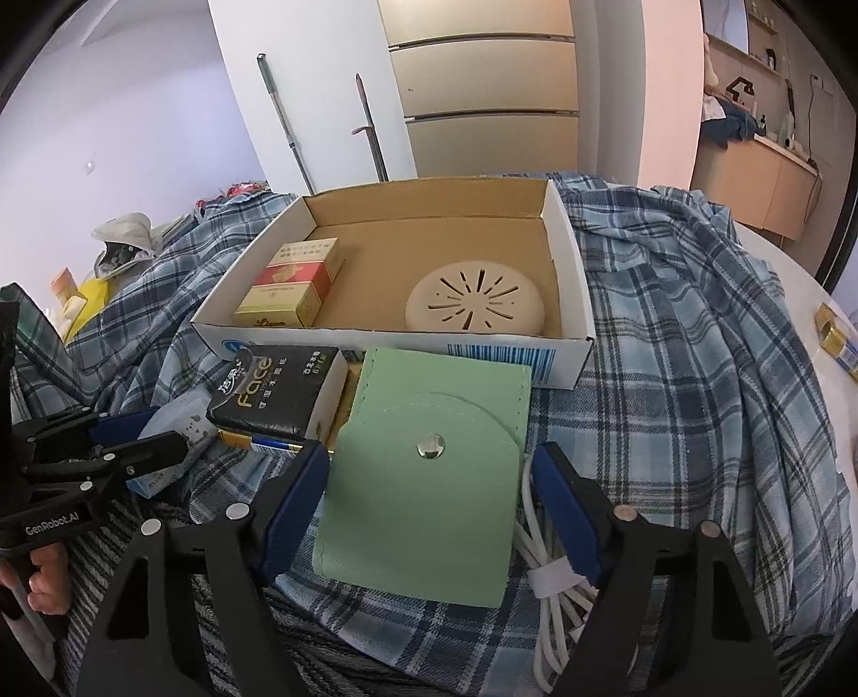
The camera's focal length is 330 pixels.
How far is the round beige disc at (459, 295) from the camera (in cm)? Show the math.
Physical span ≈ 7.8 cm
Endpoints: (410, 294), (542, 299)
Apparent span = √((542 − 410)² + (299 − 294)²) = 132 px
Distance from the camera = focal length × physical span / apparent span = 330 × 7.8 / 132 = 19.5 cm
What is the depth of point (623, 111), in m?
0.79
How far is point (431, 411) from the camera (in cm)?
12.3
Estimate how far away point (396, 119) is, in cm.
118.9
